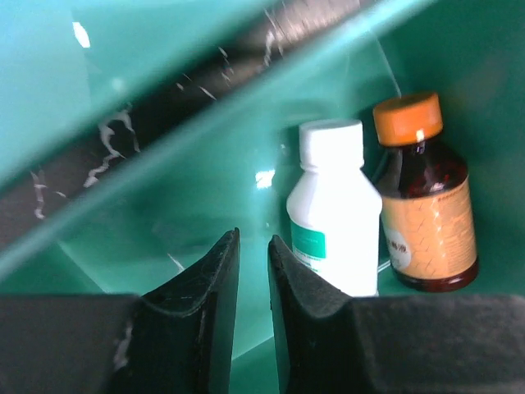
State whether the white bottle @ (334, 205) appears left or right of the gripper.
right
